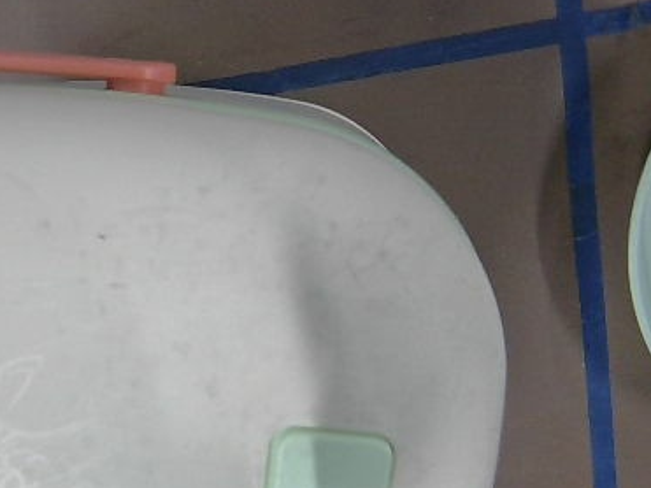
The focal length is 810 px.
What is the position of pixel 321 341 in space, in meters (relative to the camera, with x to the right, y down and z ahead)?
(-0.001, 0.020, 0.165)

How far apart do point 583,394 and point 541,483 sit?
0.150 ft

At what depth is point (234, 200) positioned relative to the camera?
16.2 centimetres

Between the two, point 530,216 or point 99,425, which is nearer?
point 99,425

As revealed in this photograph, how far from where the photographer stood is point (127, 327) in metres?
0.162

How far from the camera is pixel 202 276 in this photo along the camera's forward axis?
0.162 metres

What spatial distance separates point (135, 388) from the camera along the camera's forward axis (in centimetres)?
16.5

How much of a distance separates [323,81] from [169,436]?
0.198 meters

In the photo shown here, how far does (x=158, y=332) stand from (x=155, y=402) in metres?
0.015

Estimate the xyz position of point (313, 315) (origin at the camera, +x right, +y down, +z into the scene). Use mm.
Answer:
(-3, 14, 164)

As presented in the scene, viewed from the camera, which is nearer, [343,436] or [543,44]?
[343,436]

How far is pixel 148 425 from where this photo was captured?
167mm

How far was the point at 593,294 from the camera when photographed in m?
0.352

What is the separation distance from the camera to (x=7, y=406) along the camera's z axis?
0.542 ft

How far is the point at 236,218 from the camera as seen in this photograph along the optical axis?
0.161m

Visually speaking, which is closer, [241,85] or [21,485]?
[21,485]

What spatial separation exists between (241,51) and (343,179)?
0.588ft

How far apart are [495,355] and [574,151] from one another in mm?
182

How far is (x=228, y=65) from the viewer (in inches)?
13.00

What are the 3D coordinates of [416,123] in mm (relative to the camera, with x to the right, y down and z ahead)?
(37, -49, 336)

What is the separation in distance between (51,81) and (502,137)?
0.656 ft
